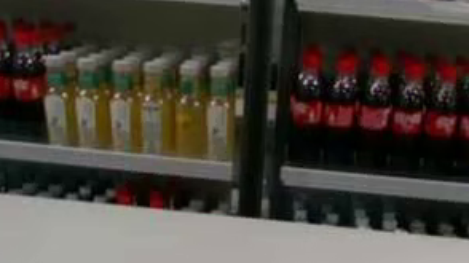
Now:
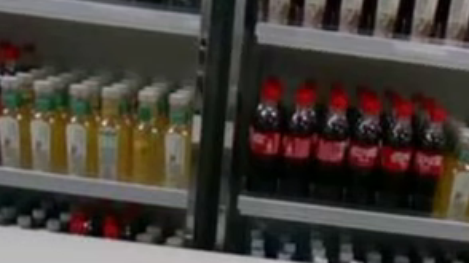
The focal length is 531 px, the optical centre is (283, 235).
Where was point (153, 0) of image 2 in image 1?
out of view
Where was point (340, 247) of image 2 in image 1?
[383, 216]
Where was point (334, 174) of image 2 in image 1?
[377, 142]
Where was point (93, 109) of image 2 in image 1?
[135, 84]
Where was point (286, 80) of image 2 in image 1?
[326, 47]
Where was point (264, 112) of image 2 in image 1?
[305, 81]
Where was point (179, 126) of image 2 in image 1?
[221, 98]
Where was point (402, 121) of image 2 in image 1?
[447, 85]
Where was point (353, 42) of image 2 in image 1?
[393, 4]
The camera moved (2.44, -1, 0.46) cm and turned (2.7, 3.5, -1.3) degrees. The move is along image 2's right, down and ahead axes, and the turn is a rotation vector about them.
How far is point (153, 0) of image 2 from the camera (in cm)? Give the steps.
In image 1: out of view, so can't triangulate
Depth by eye ~ 108.1 cm
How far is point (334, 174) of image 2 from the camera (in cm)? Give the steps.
In image 1: (377, 142)
Lens distortion: small
Without the rotation = (377, 142) rotated by (-2.7, -3.5, 1.3) degrees = (345, 170)
Shift in x = 345 - 334 = 11 px
Pixels from centre = 345 - 283 = 62 px
Depth = (focal length * move right - pixels from centre * move ahead) / shift = (531 * 2.44 - 62 * 0.46) / 11 = (1295.64 - 28.52) / 11 = 1267.12 / 11 = 115.2 cm
